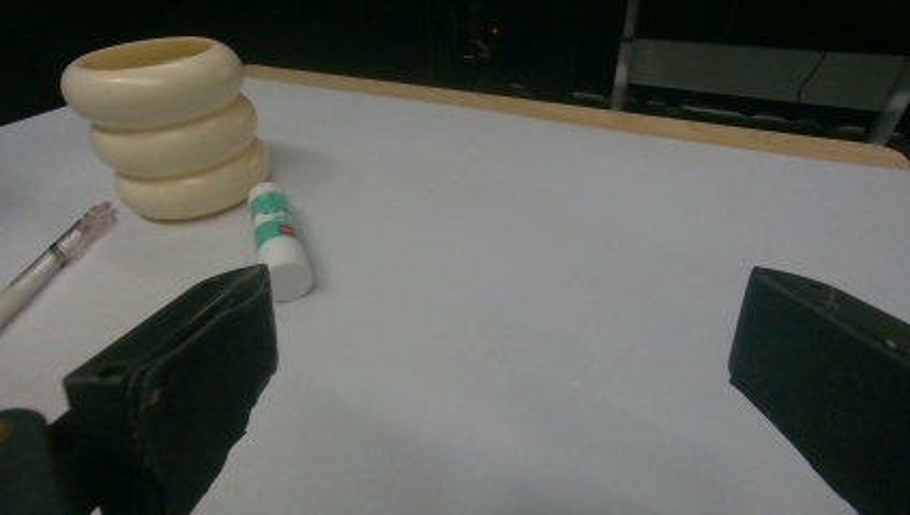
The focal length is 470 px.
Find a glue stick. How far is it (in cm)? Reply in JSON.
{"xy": [280, 247], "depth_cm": 24.6}
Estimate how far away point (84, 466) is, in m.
0.054
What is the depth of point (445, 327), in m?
0.229
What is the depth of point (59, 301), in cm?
25.7
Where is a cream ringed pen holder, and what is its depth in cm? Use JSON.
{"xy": [153, 91], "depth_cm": 26.2}
